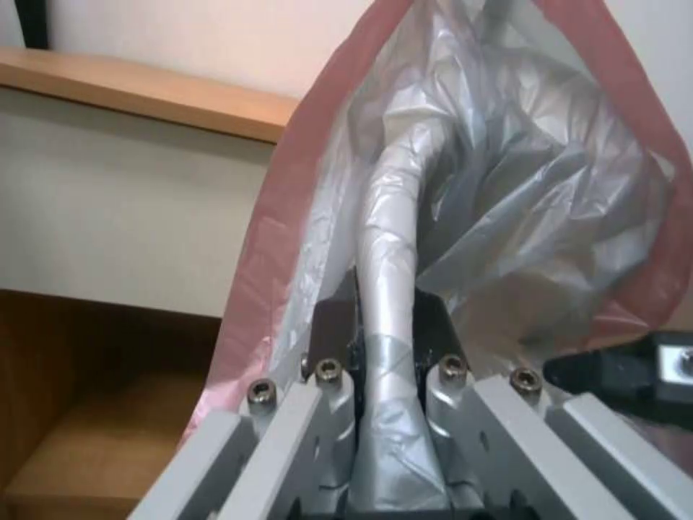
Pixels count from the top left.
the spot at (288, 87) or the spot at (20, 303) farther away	spot at (288, 87)
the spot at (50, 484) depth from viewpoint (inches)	17.7
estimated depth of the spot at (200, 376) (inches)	25.0
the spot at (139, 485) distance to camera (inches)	18.5
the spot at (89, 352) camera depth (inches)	22.4
